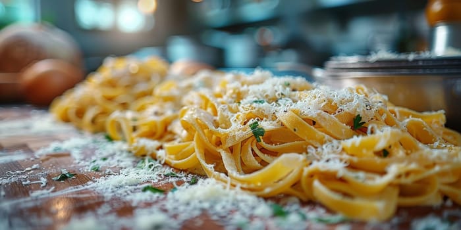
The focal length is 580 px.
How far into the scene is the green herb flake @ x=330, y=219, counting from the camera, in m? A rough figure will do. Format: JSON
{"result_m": 0.25}
